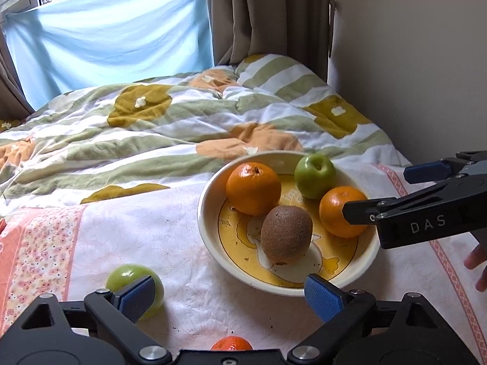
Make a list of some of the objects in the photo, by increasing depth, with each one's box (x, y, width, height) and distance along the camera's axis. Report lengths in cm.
1. orange fruit: [211, 336, 42, 15]; 18.6 cm
2. green apple: [106, 264, 58, 56]; 20.6 cm
3. brown kiwi fruit: [261, 205, 52, 59]; 23.3 cm
4. orange fruit: [319, 186, 48, 53]; 25.3 cm
5. orange fruit: [226, 162, 56, 54]; 26.8 cm
6. green apple: [294, 153, 42, 46]; 27.8 cm
7. yellow plate: [198, 151, 182, 146]; 28.1 cm

